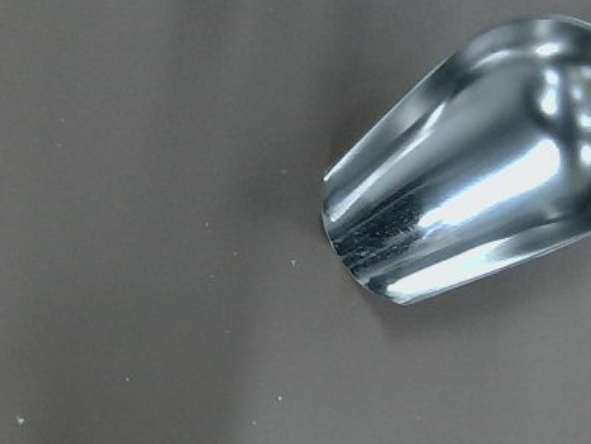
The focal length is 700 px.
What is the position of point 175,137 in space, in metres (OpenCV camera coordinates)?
(-0.056, -0.039, 0.335)

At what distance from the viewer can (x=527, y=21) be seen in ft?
0.965

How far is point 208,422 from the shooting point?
321mm

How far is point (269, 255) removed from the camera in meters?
0.328

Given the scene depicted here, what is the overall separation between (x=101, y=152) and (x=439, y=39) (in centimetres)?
17.0

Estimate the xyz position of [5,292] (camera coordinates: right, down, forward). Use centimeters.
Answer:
(-13.4, 3.3, 33.1)

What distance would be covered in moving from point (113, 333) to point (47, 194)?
7.2cm

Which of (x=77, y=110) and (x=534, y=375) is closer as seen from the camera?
(x=534, y=375)

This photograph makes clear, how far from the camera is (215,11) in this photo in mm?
341

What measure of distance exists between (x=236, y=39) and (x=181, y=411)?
0.177 meters

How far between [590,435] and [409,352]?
93 mm

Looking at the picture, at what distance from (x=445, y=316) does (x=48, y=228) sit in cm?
19.0

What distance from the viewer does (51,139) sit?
0.337 meters

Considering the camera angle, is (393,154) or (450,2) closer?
(393,154)

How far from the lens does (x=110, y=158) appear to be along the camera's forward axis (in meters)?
0.335

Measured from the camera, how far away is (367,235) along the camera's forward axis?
1.048ft

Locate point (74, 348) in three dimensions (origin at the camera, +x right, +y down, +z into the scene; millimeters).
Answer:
(-102, 59, 327)

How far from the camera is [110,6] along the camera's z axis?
1.126 feet

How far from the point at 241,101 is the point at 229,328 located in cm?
10.8

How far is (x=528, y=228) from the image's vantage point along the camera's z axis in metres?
0.304
